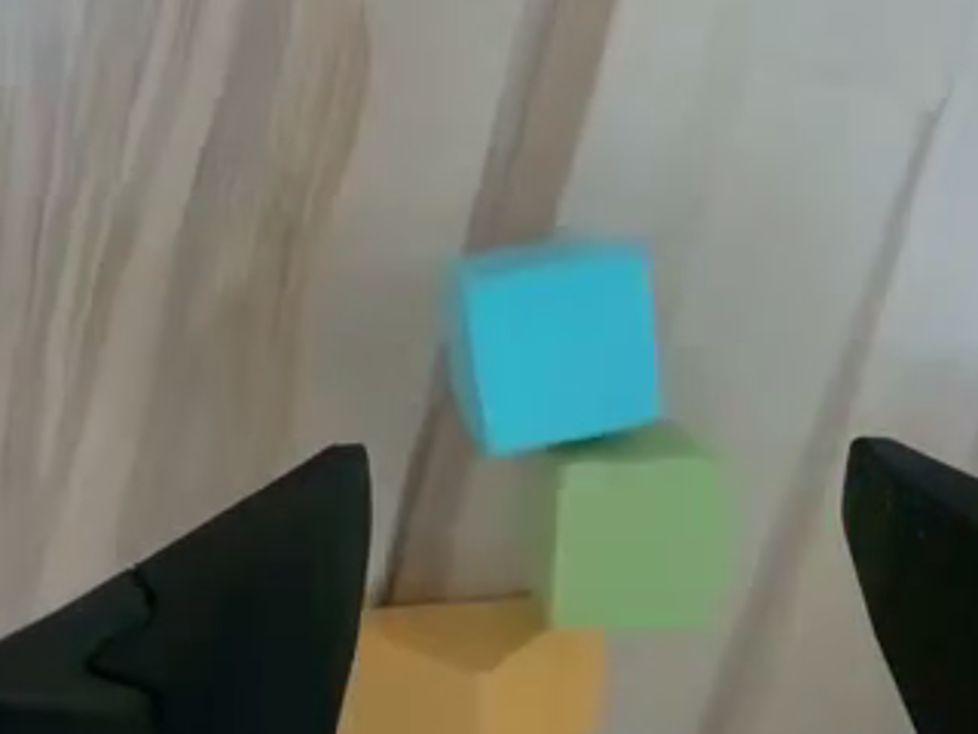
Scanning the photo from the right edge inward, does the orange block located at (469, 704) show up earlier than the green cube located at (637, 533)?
No.
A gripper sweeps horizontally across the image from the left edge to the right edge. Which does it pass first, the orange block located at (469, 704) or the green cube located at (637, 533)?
The orange block.
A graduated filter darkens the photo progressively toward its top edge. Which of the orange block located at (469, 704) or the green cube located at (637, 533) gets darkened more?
The green cube.
